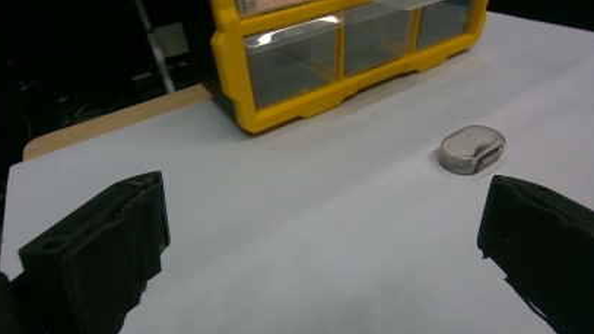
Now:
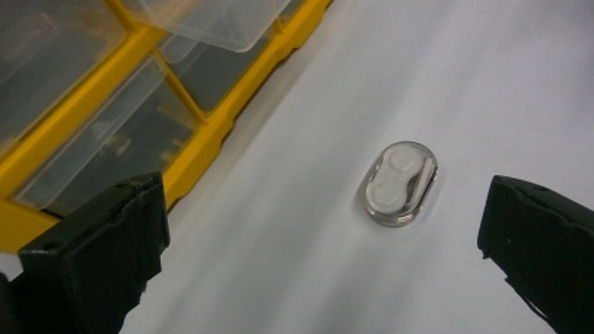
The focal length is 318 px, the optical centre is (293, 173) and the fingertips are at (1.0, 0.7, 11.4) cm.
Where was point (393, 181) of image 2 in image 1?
[467, 142]
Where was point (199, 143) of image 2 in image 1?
[329, 90]
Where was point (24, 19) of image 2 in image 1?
out of view
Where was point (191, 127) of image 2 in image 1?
[329, 80]
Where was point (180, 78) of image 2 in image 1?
[344, 37]
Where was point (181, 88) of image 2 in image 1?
[342, 44]
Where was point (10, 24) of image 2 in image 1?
out of view
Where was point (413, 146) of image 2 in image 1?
[490, 130]
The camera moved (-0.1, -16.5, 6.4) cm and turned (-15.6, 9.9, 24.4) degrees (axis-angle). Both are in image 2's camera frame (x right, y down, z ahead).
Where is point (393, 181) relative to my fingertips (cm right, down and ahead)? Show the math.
In image 1: (467, 142)
Lens distortion: small
Corrected for the turn = (467, 142) rotated by (15.6, -9.9, -24.4) degrees = (368, -3)
Disparity in y = -3 − 181 = -184 px
Pixels from centre = -3 − 173 = -176 px
Depth = (focal length × move down − pixels from centre × move ahead) ÷ disparity = (318 × (-16.5) − (-176) × 6.4) ÷ (-184) = (-5247 − (-1126.4)) ÷ (-184) = -4120.6 ÷ (-184) = 22.4 cm
Right of the camera = (x − centre x) × depth ÷ focal length = (393 − 293) × 22.4 ÷ 318 = 7.0 cm
Down from the camera = (y − centre y) × depth ÷ focal length = (181 − 173) × 22.4 ÷ 318 = 0.6 cm
Offset = (right, down, depth) − fingertips = (7.0, 0.6, 22.4) − (1.0, 0.7, 11.4) = (6.0, -0.1, 11.0) cm
Would closing now pinch that exact spot? no
